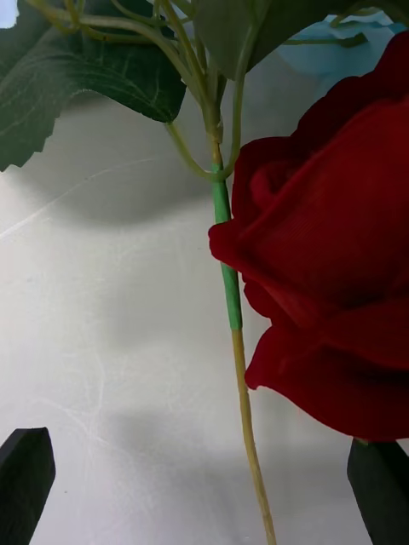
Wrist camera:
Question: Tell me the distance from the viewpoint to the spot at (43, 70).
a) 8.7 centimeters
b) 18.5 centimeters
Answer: a

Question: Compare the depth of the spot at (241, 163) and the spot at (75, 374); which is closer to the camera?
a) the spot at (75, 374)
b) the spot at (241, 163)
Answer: b

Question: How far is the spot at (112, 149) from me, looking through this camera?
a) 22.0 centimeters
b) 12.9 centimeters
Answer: b

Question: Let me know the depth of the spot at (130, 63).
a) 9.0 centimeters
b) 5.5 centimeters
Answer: a

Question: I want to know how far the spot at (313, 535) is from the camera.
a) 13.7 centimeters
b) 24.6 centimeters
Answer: a

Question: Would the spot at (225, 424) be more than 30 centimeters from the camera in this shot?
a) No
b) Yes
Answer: a

